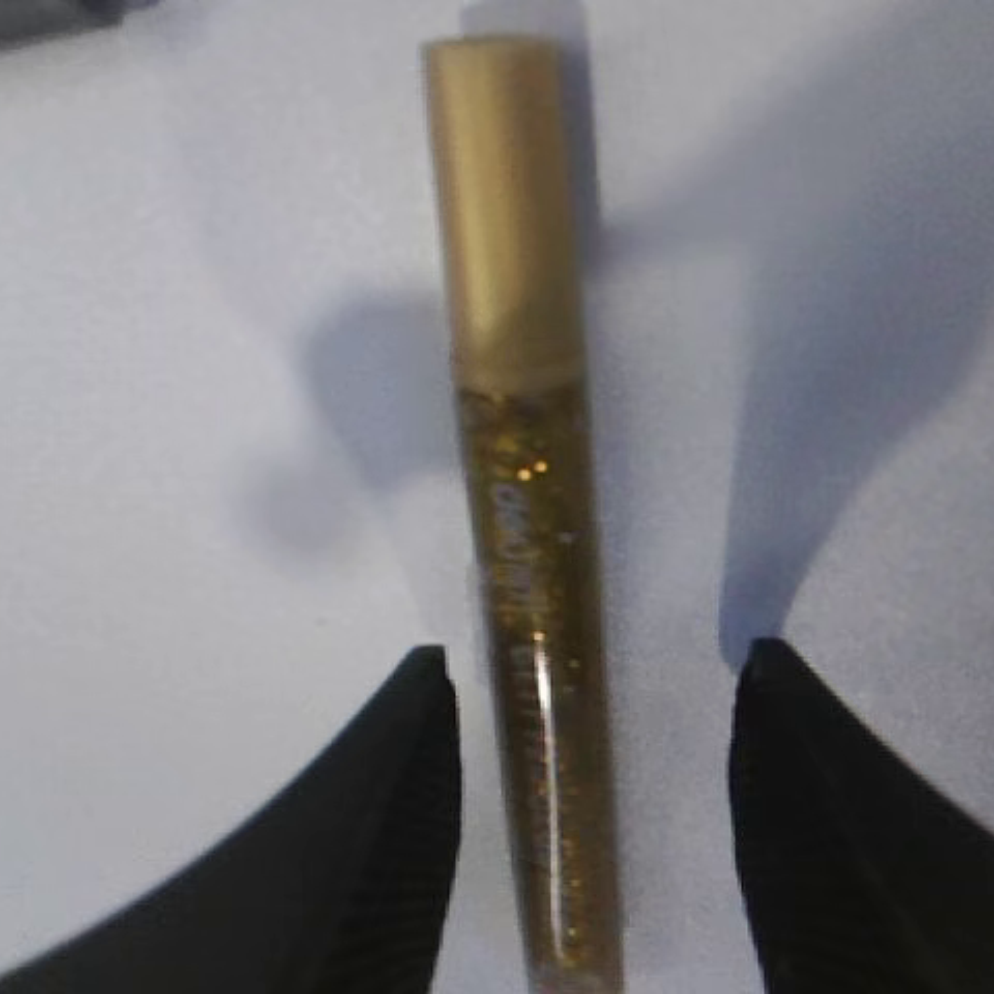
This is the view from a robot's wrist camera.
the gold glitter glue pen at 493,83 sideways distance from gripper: Left by 0.3 in.
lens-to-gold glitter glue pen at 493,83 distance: 3.6 in.
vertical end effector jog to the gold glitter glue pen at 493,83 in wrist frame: Up by 2.6 in.
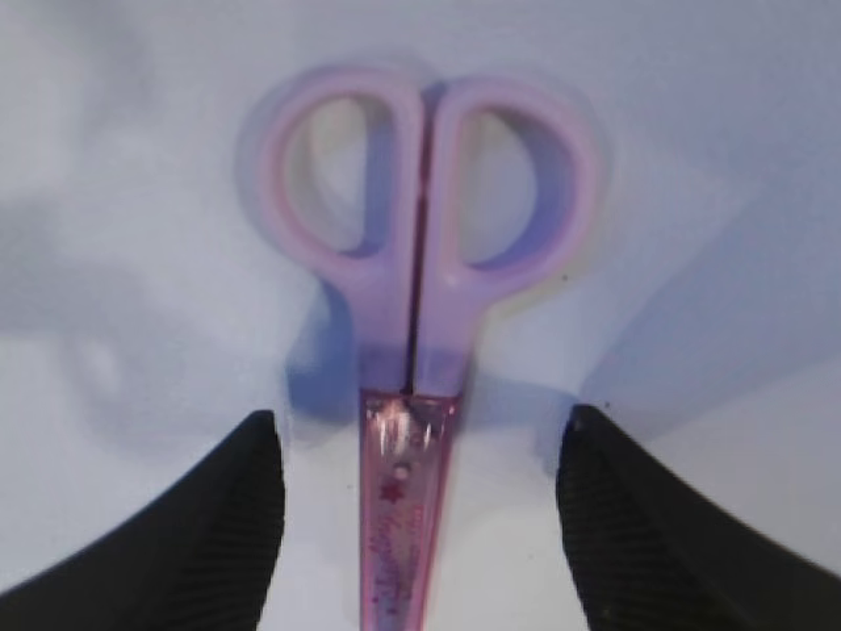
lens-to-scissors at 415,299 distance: 4.3 in.
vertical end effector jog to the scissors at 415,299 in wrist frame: Up by 1.0 in.
